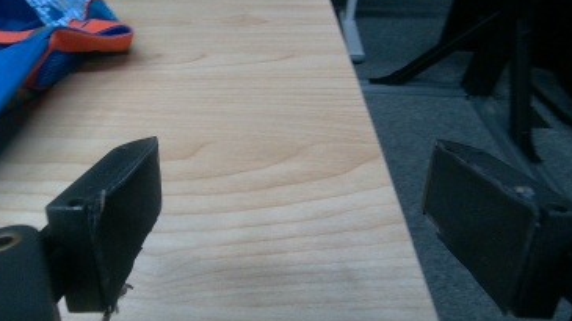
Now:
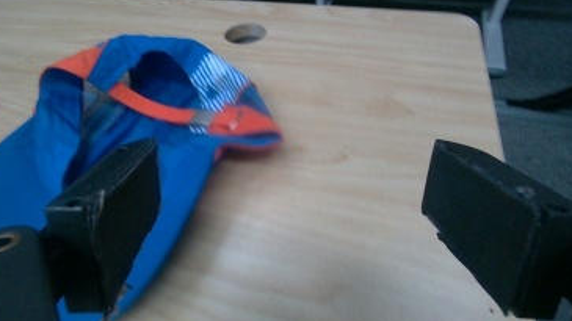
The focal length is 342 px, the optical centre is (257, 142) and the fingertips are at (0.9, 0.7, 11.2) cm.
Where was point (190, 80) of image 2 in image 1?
[26, 0]
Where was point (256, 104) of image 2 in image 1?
[106, 17]
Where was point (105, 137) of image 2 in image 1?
out of view
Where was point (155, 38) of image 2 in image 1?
out of view
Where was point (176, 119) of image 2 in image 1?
[9, 41]
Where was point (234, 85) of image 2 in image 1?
[79, 0]
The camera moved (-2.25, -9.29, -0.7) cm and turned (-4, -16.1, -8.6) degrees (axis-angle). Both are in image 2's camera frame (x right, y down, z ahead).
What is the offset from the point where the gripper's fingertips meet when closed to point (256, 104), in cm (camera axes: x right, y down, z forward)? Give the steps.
In image 1: (106, 17)
Lens distortion: small
Without the rotation = (106, 17) rotated by (4, 16.1, 8.6) degrees = (228, -14)
Disparity in y = -14 − 104 = -118 px
Pixels from centre = -14 − 142 = -156 px
Depth = (focal length × move down − pixels from centre × move ahead) / disparity = (342 × (-9.29) − (-156) × (-0.7)) / (-118) = (-3177.18 − 109.2) / (-118) = -3286.38 / (-118) = 27.9 cm
Right of the camera = (x − centre x) × depth / focal length = (256 − 257) × 27.9 / 342 = -0.1 cm
Down from the camera = (y − centre y) × depth / focal length = (104 − 142) × 27.9 / 342 = -3.1 cm
From the fingertips = (right, down, depth) − fingertips = (-0.1, -3.1, 27.9) − (0.9, 0.7, 11.2) = (-1.0, -3.8, 16.7) cm
Between the fingers? no
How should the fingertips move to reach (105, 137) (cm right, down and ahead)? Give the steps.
In image 1: out of view, so can't triangulate
Depth by eye ≈ 28.6 cm
Right of the camera = (x − centre x) × depth / focal length = (105 − 257) × 28.6 / 342 = -12.7 cm
Down from the camera = (y − centre y) × depth / focal length = (137 − 142) × 28.6 / 342 = -0.4 cm
From the fingertips = (right, down, depth) − fingertips = (-12.7, -0.4, 28.6) − (0.9, 0.7, 11.2) = (-13.6, -1.1, 17.4) cm
Between the fingers? no
